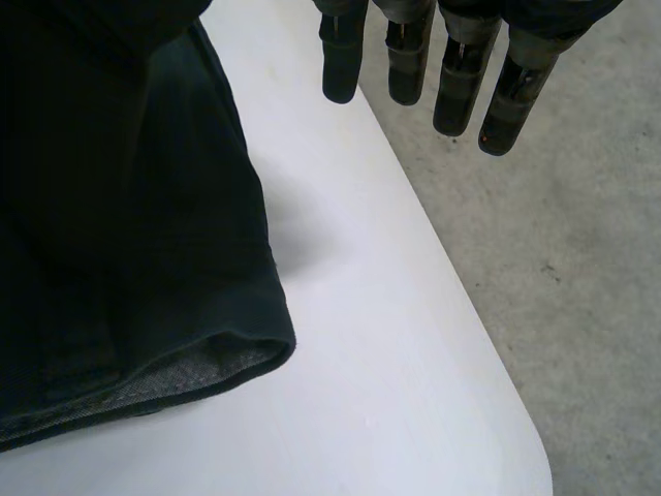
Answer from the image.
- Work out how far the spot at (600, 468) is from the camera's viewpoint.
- 52.8 cm
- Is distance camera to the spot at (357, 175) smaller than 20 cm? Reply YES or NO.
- NO
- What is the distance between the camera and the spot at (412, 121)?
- 55.2 cm
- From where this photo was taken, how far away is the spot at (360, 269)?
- 33.6 cm
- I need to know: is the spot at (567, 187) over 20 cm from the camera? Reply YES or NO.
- YES
